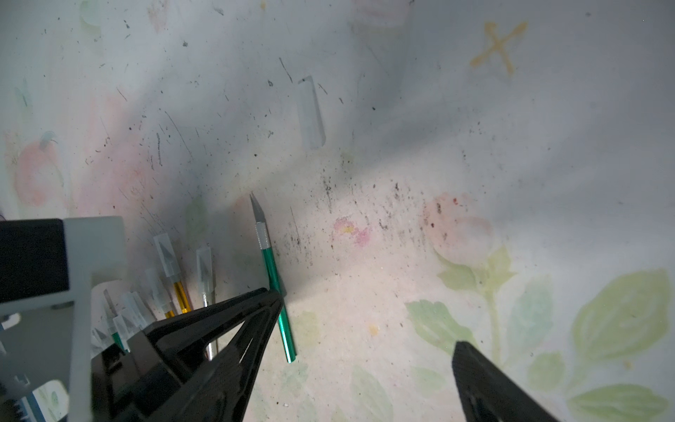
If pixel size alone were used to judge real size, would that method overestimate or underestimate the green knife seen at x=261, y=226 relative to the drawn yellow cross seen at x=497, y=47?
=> Underestimate
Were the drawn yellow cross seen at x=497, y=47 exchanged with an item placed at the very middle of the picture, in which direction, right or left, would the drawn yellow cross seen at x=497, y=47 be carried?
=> Left
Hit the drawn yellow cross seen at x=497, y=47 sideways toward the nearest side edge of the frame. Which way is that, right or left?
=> Right
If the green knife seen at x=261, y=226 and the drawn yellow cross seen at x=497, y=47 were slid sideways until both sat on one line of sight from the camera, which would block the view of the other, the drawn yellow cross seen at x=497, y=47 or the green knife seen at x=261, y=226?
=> The drawn yellow cross
